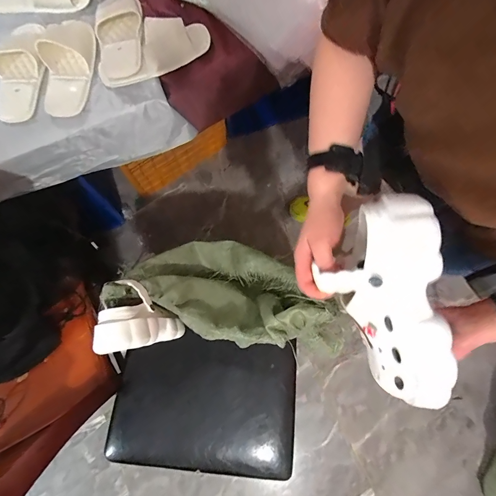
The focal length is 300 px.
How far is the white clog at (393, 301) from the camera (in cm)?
38.3
